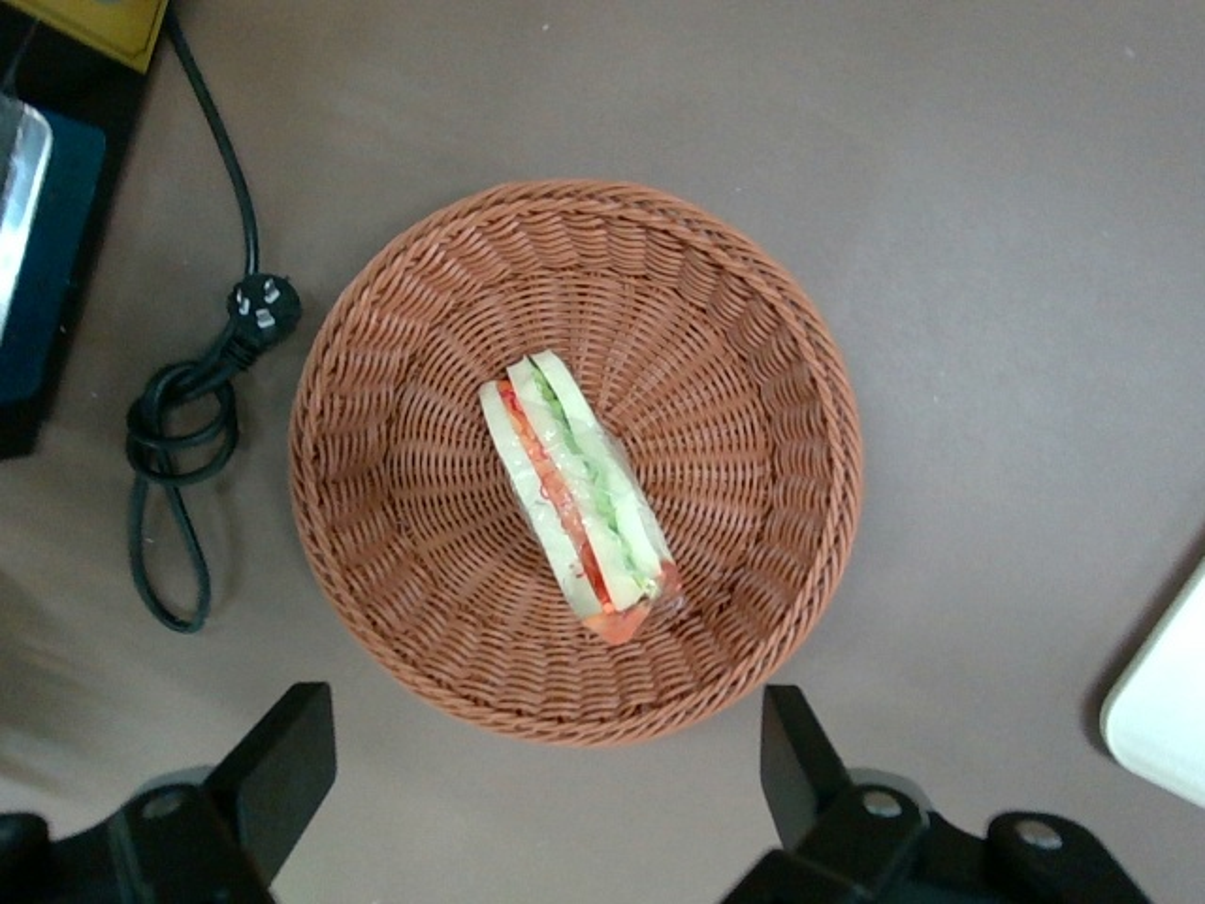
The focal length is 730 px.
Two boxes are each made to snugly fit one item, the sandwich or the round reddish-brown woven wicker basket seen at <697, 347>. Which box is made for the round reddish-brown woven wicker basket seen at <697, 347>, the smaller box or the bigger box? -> the bigger box
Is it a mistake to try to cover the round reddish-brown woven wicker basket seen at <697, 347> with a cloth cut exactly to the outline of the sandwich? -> yes
